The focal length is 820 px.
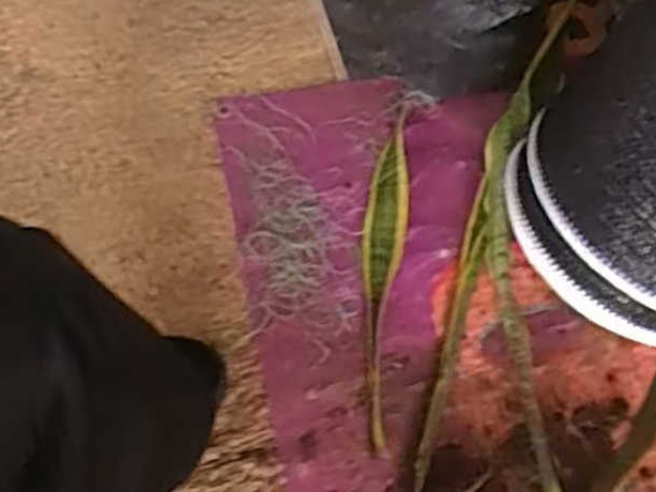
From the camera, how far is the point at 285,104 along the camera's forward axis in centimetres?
87.6

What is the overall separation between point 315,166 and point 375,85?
0.122 meters

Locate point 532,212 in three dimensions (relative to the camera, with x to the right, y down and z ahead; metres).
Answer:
(0.186, -0.031, 0.758)

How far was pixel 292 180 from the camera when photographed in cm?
84.0

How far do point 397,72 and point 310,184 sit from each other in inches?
6.51

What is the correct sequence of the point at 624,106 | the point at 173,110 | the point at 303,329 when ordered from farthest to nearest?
the point at 173,110
the point at 303,329
the point at 624,106

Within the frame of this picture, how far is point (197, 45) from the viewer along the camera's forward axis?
905 millimetres

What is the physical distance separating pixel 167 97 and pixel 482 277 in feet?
1.250

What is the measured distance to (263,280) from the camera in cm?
79.9

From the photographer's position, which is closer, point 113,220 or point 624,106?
point 624,106

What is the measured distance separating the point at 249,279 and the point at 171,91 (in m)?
0.235

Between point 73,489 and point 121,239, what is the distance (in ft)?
0.847

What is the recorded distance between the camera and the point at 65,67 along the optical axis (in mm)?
877

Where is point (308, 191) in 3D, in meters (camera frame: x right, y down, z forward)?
(-0.020, -0.055, 0.836)

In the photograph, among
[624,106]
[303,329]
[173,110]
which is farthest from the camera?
[173,110]

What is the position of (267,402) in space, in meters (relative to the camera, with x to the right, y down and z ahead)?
(-0.056, 0.144, 0.756)

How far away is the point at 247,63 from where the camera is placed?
2.938 feet

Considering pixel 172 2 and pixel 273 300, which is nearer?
pixel 273 300

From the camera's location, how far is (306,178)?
33.15 inches

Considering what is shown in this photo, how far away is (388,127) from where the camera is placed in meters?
0.875

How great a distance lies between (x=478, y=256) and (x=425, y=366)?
125 mm

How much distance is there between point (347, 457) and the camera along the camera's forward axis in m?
0.741

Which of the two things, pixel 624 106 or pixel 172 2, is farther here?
pixel 172 2
